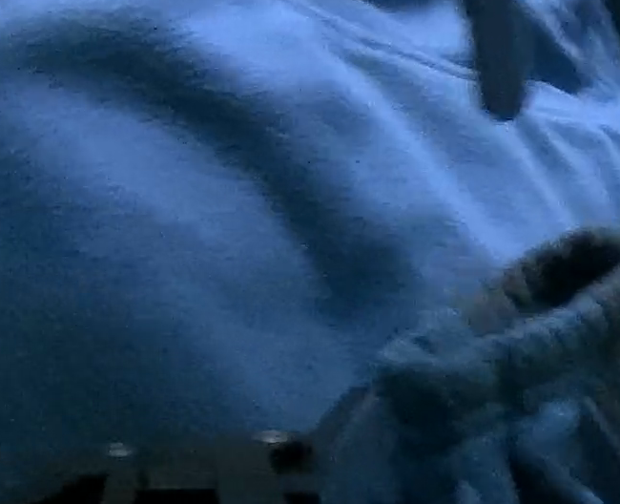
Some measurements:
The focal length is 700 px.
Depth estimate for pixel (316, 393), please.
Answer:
0.171 meters
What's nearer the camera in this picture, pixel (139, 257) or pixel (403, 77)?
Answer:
Pixel (139, 257)
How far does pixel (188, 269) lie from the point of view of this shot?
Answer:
0.163 meters
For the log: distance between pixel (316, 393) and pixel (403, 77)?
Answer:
0.123 meters
